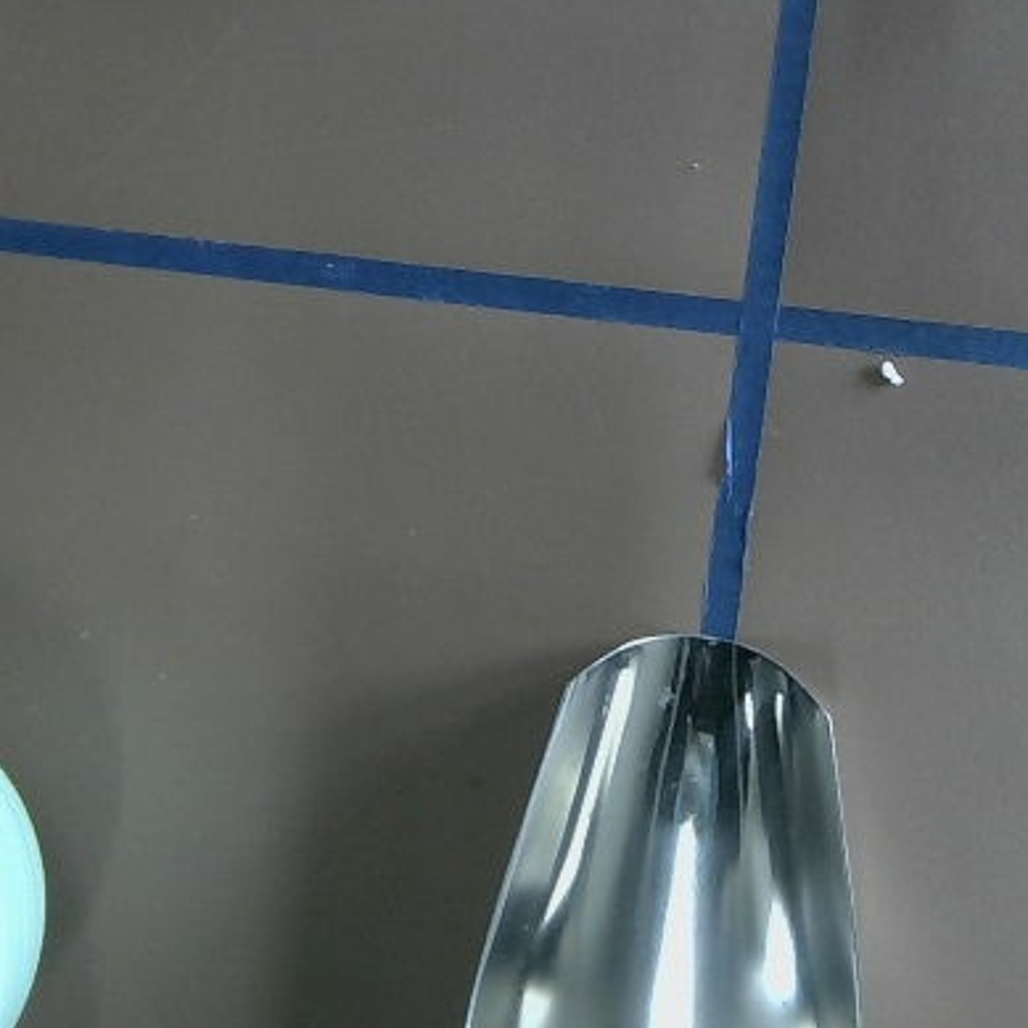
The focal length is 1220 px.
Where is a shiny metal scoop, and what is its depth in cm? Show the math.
Location: (685, 770)
Edges: (511, 861), (844, 861)
Size in pixels = 844 - 511 = 333 px
Physical size ≈ 8.8 cm
Distance from the camera = focal length * physical size / size in pixels = 1220 * 8.8 / 333 = 32.2 cm
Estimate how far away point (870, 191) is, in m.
0.341
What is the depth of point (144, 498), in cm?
35.2
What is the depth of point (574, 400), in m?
0.345
